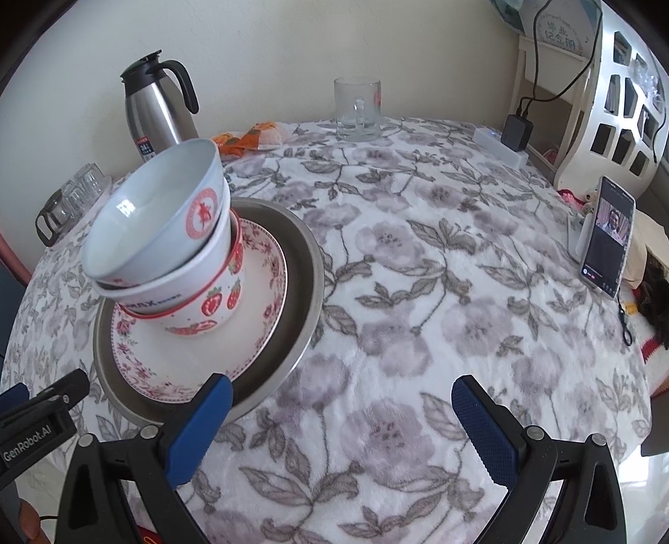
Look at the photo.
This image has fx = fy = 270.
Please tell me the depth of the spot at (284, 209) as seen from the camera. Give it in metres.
approximately 0.241 metres
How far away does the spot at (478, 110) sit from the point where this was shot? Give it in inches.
approximately 19.7 inches
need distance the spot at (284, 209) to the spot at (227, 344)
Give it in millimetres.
approximately 131 millimetres
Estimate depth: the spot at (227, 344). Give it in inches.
approximately 7.4 inches
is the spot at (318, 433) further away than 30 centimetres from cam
no
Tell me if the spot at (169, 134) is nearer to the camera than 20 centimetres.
no
